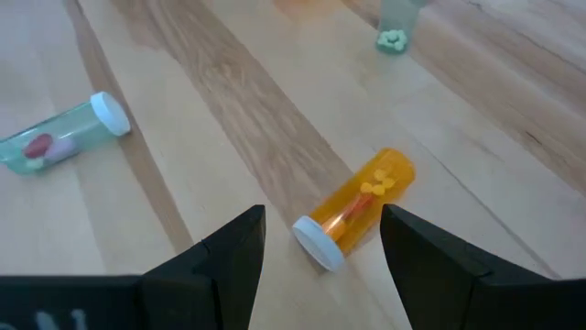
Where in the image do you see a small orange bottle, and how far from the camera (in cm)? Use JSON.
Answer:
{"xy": [355, 208], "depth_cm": 14.0}

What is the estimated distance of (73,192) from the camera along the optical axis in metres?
0.17

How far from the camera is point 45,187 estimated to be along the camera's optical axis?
175 mm

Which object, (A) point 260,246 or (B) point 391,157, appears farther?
(B) point 391,157

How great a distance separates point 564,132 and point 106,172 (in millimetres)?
269

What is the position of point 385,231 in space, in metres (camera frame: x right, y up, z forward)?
(0.030, -0.022, 0.101)

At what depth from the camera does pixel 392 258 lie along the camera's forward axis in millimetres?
95

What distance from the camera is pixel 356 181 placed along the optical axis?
150mm

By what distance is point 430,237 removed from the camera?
0.08m

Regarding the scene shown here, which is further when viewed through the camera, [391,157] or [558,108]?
[558,108]

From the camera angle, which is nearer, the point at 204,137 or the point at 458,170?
the point at 458,170

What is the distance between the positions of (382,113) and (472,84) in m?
0.06

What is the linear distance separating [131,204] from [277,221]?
84 millimetres

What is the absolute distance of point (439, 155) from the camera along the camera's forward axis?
167 millimetres

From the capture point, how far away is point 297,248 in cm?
14.8

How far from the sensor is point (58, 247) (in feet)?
0.51

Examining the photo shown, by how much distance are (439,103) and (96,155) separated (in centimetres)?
21.5

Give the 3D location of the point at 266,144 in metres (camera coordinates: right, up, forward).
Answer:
(-0.018, 0.013, 0.178)
